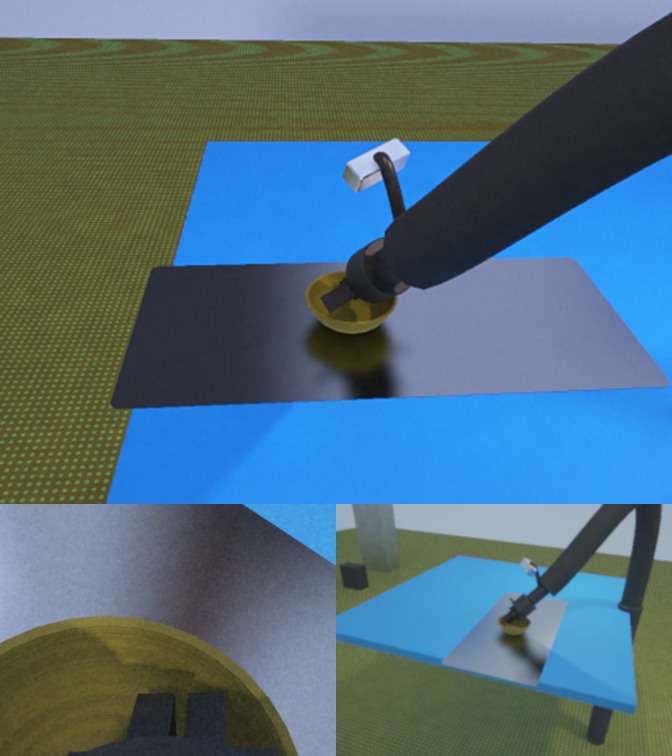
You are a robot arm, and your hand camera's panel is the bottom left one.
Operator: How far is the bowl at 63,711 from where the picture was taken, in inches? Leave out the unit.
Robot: 7.4
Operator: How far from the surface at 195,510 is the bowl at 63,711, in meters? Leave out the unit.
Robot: 0.094
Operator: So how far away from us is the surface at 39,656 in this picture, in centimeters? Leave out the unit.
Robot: 17.5
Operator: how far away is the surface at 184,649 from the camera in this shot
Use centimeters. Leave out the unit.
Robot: 17.5
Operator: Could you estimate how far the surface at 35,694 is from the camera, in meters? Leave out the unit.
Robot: 0.181
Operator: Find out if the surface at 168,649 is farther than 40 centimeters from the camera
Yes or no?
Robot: No
